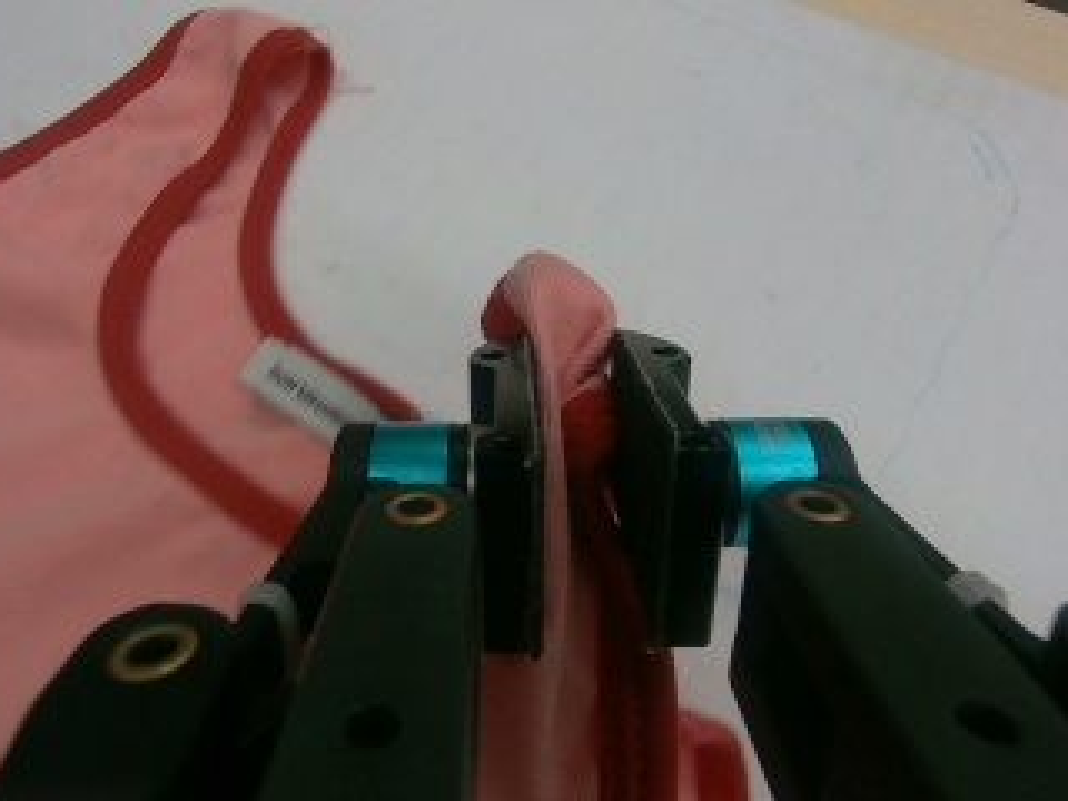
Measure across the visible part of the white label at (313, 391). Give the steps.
Real size ≈ 1.5 cm
Edge pixels: (294, 419), (327, 373)
Size in pixels = √((327 - 294)² + (419 - 373)²) = 57 px
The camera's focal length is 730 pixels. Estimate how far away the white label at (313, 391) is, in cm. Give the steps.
Distance = focal length · real size / size in pixels = 730 · 1.5 / 57 = 19.2 cm
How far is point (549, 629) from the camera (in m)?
0.091
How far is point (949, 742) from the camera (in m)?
0.045
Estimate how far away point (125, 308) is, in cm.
19.7
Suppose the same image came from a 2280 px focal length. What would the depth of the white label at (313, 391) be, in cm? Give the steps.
Distance = focal length · real size / size in pixels = 2280 · 1.5 / 57 = 60.0 cm
